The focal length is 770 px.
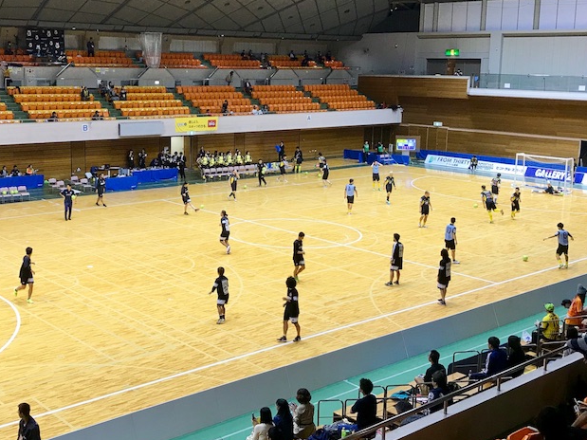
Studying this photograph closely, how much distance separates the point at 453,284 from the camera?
70.7 feet

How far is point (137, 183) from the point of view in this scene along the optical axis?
1548 inches

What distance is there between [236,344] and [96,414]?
13.8ft

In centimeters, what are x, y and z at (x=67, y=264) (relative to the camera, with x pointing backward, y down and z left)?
(-2277, 133, 678)

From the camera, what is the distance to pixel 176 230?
27911 millimetres

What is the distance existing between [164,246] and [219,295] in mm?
8454

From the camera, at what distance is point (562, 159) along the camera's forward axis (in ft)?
144

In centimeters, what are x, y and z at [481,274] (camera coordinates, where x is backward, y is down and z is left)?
(-2269, 156, -533)

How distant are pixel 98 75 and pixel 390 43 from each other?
23.3m

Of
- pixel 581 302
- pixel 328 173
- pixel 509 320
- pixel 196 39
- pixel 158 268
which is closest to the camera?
pixel 581 302

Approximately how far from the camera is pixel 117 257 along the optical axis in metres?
23.7

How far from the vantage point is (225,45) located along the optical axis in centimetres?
5332

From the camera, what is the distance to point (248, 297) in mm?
19830

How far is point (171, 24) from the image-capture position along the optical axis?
45.7 m

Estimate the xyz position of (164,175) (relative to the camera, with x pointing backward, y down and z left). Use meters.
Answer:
(-40.58, -2.34, 6.83)

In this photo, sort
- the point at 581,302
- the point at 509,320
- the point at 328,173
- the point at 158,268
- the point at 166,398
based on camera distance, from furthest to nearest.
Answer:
the point at 328,173 > the point at 158,268 > the point at 509,320 > the point at 581,302 > the point at 166,398

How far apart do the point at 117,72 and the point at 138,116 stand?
15.4ft

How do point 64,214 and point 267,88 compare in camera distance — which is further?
point 267,88

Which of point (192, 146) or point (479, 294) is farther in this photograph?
point (192, 146)

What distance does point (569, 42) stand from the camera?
158ft

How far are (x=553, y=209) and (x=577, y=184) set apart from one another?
29.7 ft

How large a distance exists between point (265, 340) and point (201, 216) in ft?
48.9

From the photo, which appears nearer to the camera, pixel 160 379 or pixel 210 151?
pixel 160 379
